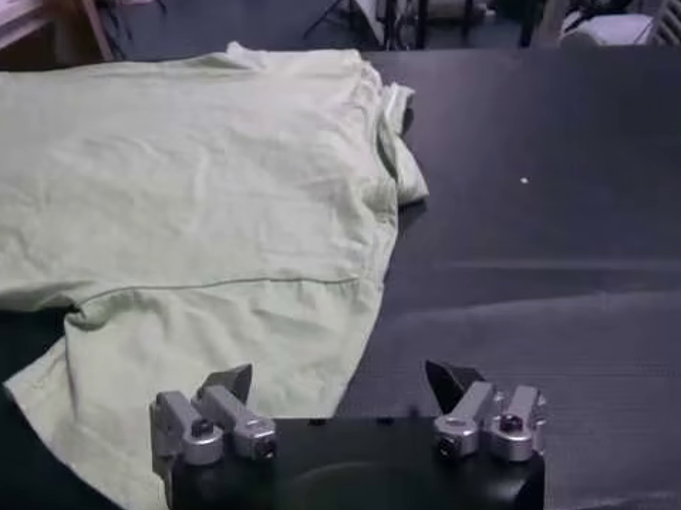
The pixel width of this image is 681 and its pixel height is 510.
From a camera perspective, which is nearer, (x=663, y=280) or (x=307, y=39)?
(x=663, y=280)

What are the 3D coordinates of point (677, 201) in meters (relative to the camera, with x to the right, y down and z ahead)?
(0.243, -0.039, 0.347)

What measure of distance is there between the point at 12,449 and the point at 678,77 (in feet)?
2.116

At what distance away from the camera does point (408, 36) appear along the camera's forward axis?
241.1 cm

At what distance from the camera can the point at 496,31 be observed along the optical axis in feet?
9.703

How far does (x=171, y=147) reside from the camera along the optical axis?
423 mm

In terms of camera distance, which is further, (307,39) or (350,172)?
(307,39)

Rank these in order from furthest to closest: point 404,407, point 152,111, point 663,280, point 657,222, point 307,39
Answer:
point 307,39 > point 152,111 > point 657,222 > point 663,280 > point 404,407

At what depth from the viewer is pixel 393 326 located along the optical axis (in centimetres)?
26.9

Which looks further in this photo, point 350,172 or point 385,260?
point 350,172

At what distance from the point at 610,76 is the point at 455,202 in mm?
294

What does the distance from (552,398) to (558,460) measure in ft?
0.106

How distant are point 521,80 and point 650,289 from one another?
303mm

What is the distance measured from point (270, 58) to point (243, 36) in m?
2.901

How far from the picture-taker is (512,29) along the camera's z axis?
2.989 m

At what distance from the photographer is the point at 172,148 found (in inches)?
16.57

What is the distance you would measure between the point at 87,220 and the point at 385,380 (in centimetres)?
25.2

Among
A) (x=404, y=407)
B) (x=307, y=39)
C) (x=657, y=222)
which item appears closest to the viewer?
(x=404, y=407)

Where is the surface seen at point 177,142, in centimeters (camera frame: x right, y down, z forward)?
(-15.2, -10.4, 42.7)

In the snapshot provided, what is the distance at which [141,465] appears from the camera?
0.696ft

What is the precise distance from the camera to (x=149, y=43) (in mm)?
3116

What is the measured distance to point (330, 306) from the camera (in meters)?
0.280

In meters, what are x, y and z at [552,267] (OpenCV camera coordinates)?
(0.133, 0.008, 0.300)
